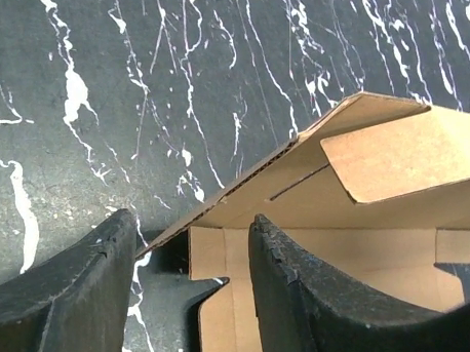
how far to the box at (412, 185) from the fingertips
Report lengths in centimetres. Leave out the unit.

7.0

